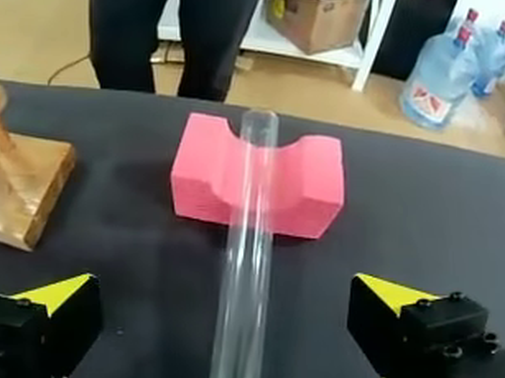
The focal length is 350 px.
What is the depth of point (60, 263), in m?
0.156
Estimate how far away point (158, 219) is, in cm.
18.1
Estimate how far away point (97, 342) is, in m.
0.134
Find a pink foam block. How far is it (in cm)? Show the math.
Position in the image: (211, 178)
Edge pixels: (174, 163), (344, 193)
Apparent size = √((344 − 174)² + (193 − 163)²) = 173 px
Real size ≈ 8.1 cm
Depth = focal length × real size / apparent size = 350 × 8.1 / 173 = 16.4 cm
